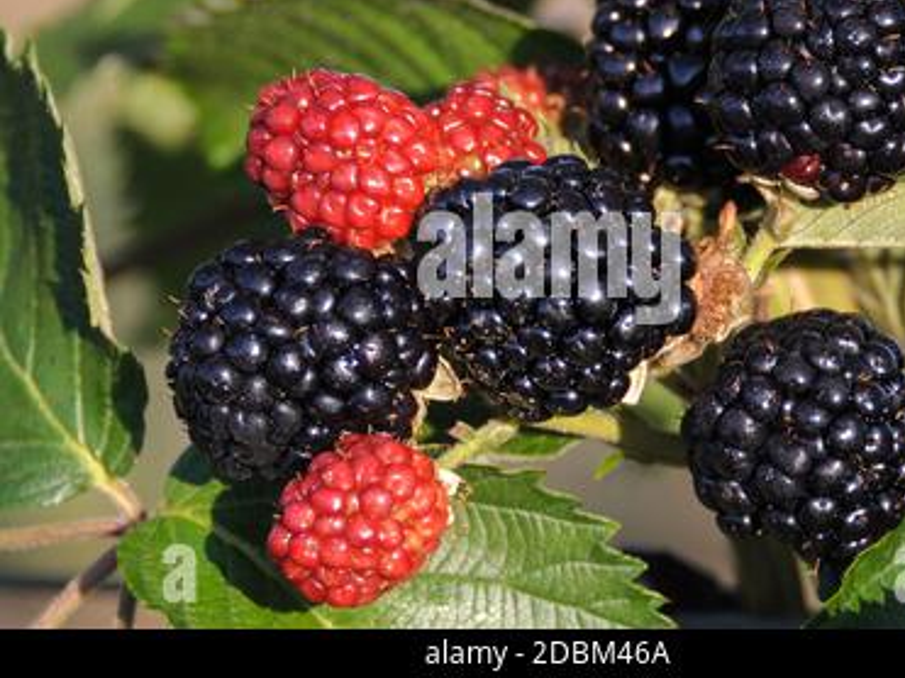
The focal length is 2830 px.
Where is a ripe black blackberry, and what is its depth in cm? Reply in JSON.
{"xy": [537, 315], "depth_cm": 22.9}
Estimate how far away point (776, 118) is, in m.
0.234
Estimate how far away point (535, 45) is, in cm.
27.8
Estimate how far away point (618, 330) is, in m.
0.230
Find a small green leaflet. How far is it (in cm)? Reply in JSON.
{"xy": [452, 588], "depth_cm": 25.2}
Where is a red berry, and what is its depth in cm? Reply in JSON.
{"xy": [345, 154], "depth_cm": 23.6}
